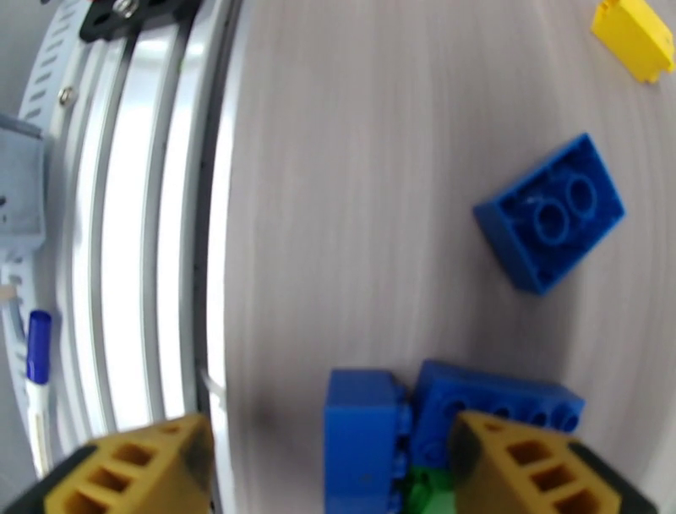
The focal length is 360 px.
Input: What's the depth to the surface at (x=408, y=292)?
Output: Around 0.114 metres.
Input: Please tell me the depth of the blue brick at (x=365, y=423) as seen from the camera.
Output: Its depth is about 0.078 metres.
Input: What distance is the surface at (x=409, y=459) from the camera at?
Output: 0.087 metres from the camera.
Input: distance the blue brick at (x=365, y=423) and the surface at (x=172, y=41)
Output: Around 0.157 metres, point to point.
